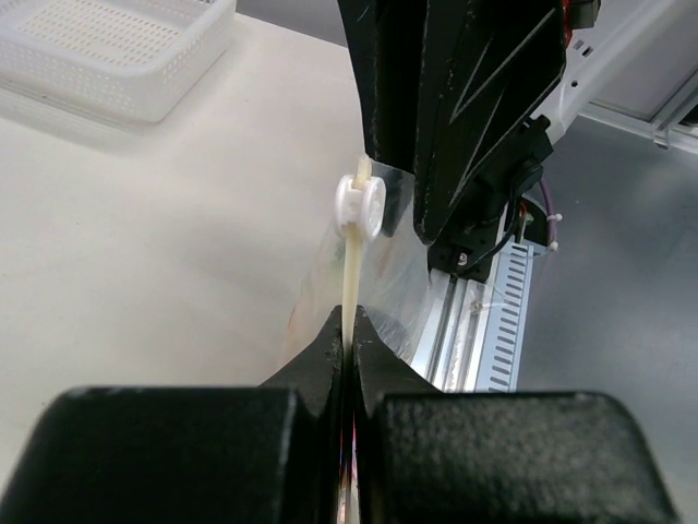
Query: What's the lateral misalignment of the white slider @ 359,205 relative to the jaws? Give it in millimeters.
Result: 4 mm right
